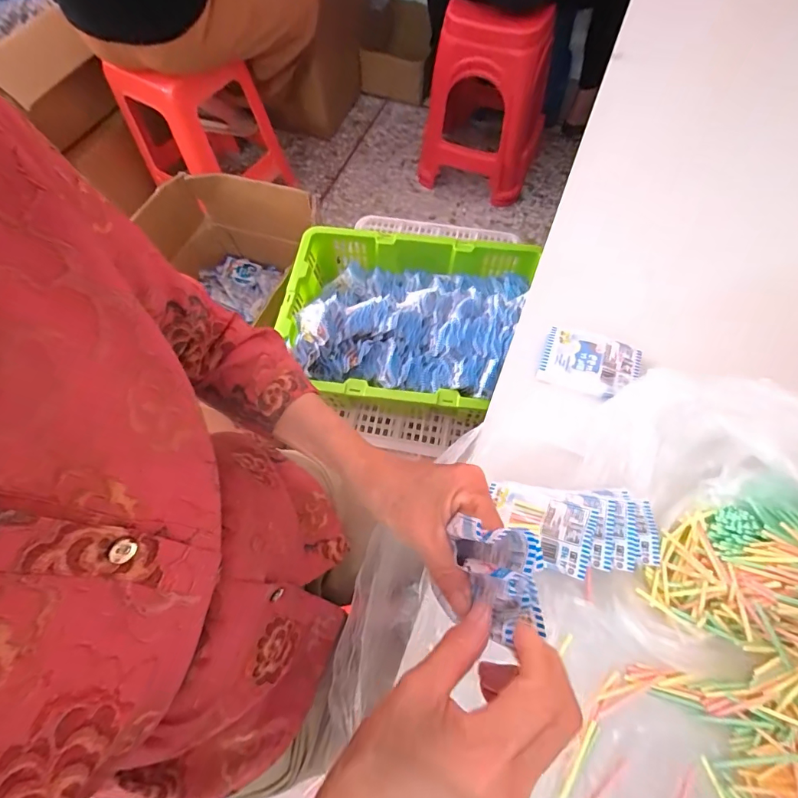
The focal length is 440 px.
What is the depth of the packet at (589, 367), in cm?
49.8
